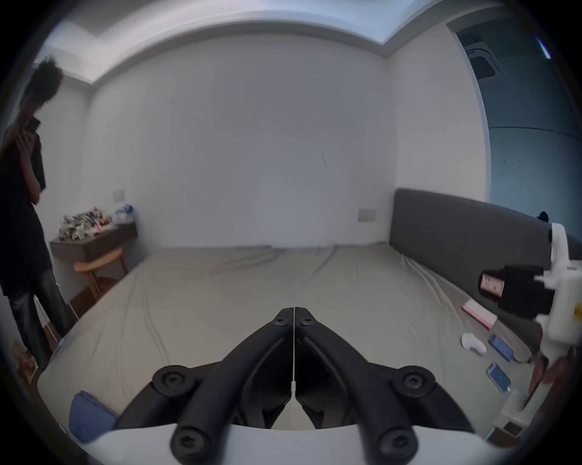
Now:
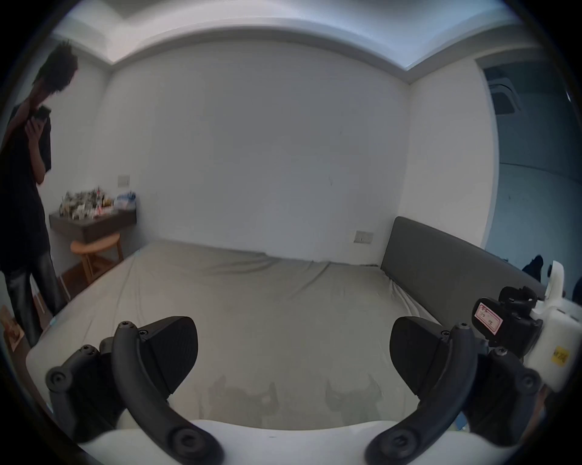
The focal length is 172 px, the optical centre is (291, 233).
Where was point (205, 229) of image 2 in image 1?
[206, 231]
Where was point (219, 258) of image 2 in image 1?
[224, 256]
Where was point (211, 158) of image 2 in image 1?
[202, 159]
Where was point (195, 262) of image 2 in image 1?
[200, 264]
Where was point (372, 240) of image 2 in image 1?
[376, 217]
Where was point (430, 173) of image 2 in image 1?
[421, 140]
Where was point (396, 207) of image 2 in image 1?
[393, 180]
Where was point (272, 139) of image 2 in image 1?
[259, 131]
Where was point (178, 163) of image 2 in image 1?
[170, 169]
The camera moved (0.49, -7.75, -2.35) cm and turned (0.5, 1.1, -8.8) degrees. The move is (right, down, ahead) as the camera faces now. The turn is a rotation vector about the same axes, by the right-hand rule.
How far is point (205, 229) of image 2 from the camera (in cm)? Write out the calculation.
In image 1: (206, 231)
Lens distortion: too large to triangulate
Estimated depth ≈ 125.5 cm
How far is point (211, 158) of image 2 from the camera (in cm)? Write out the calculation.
In image 1: (202, 159)
Lens distortion: too large to triangulate
Estimated depth ≈ 110.4 cm
